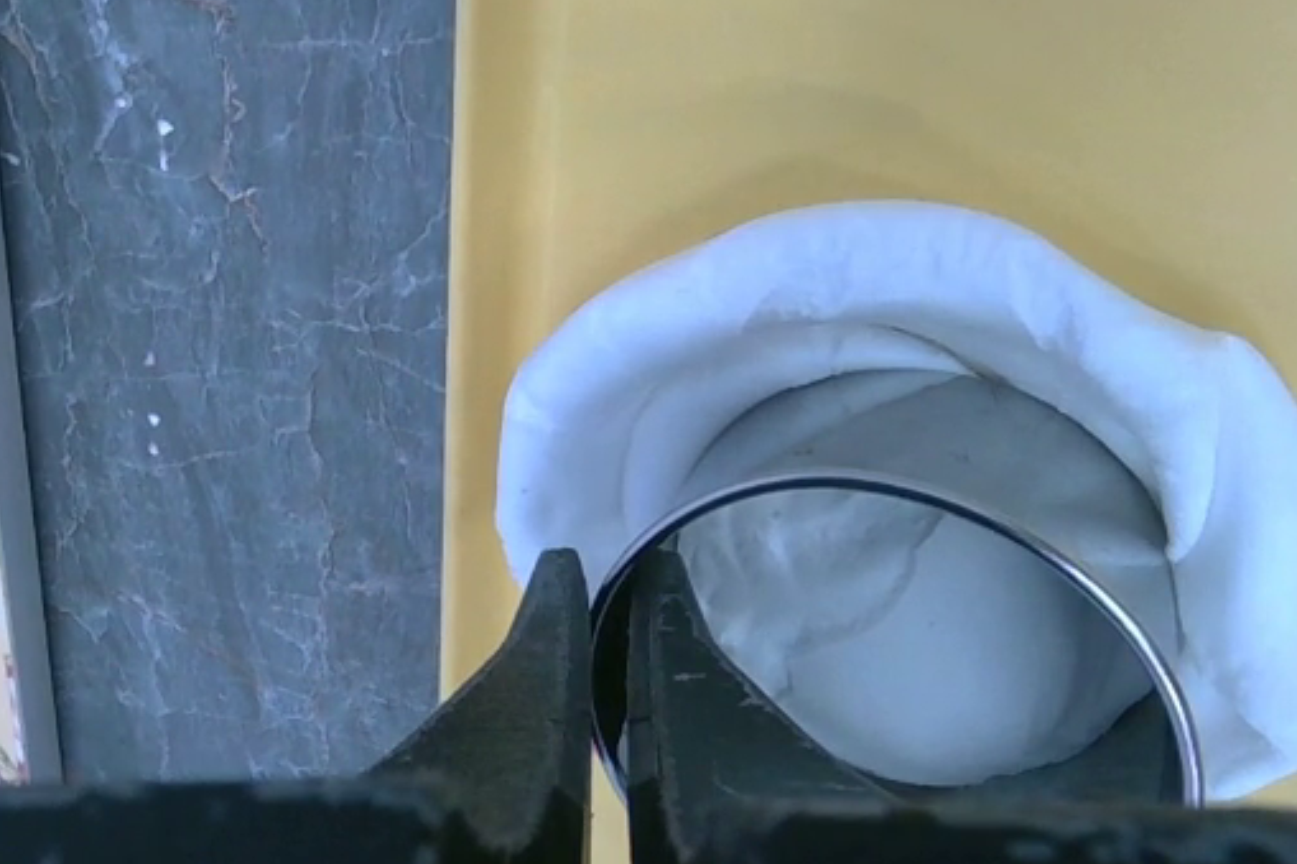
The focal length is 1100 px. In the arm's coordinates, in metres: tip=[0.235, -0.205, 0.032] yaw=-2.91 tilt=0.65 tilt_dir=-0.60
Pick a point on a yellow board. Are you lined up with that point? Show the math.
Yellow board: pixel (1285, 57)
Where the gripper would land if it went straight down: (690, 506)
Gap right in the image: about 0.067 m
Gap up in the image: about 0.068 m
Image right, in the arm's axes = (cos(yaw), sin(yaw)) = (cos(-2.91), sin(-2.91)) = (-0.973, -0.230)
Image up, in the arm's axes = (-sin(yaw), cos(yaw)) = (0.230, -0.973)
Move = gap right * image right + gap up * image up = 0.067 * (-0.973, -0.230) + 0.068 * (0.230, -0.973) = (-0.050, -0.082) m
Target = tip + move = (0.235, -0.205) + (-0.050, -0.082) = (0.185, -0.287) m
Length of the move = sqrt((-0.050)^2 + (-0.082)^2) = 0.096 m
Lined up (within 0.02 m)? 0.096 >= 0.02, so no
